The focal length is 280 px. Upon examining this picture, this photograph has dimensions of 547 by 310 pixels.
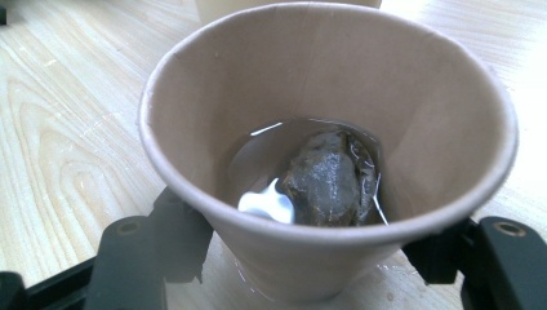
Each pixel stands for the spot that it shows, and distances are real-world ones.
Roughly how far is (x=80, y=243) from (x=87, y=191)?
0.095 feet

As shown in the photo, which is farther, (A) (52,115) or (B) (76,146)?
(A) (52,115)

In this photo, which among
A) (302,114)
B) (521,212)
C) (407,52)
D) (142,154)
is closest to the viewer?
(407,52)

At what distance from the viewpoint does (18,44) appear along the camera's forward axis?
0.25 m

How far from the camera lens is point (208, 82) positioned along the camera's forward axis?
7.3 cm

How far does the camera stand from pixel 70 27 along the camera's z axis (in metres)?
0.27

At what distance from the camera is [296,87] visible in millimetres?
86

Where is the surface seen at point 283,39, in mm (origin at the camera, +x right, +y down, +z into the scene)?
(3, -31, 76)

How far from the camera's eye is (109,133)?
17.0 centimetres

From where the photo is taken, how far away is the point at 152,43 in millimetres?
243

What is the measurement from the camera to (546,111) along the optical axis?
0.16m

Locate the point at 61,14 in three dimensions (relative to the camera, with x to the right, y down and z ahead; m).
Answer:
(-0.225, -0.149, 0.296)

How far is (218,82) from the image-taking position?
75mm

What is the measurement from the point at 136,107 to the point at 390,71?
0.540 ft

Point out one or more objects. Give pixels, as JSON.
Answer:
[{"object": "wet tea bag", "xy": [332, 180]}]

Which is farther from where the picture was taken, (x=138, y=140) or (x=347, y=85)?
(x=138, y=140)

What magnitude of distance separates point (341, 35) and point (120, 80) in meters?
0.19
